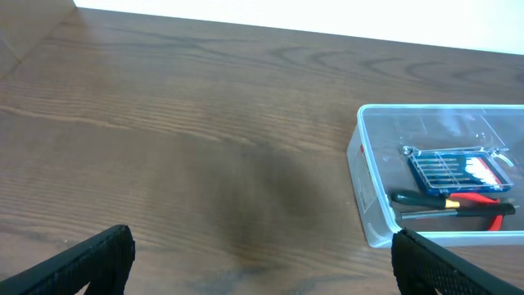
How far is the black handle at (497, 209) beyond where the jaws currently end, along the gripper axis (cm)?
Estimated 22.8 centimeters.

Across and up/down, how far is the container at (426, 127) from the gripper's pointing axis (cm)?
The sideways and vertical offset from the gripper's axis to the container at (426, 127) is 26.4 centimeters to the right and 8.7 centimeters down.

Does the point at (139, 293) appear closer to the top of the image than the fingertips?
No.

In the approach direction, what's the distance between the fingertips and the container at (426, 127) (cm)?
About 33.0 centimeters along the axis.

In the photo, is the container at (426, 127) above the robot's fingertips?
Yes.

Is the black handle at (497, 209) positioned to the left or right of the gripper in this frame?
Right for the black handle at (497, 209).

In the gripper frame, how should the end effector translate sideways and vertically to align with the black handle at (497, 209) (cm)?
It's 33.2 centimeters to the right and 17.1 centimeters down in the gripper's frame.

